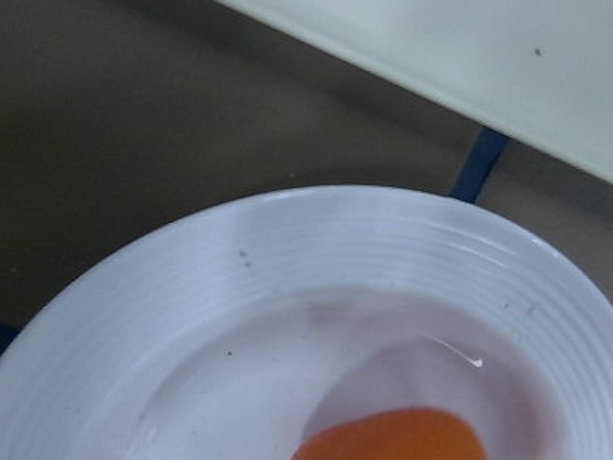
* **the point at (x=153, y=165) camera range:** 20.2 centimeters
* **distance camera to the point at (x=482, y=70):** 20.5 centimeters
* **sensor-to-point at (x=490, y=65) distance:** 20.5 centimeters
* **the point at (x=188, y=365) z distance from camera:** 19.9 centimeters
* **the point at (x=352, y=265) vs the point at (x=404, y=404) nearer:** the point at (x=352, y=265)
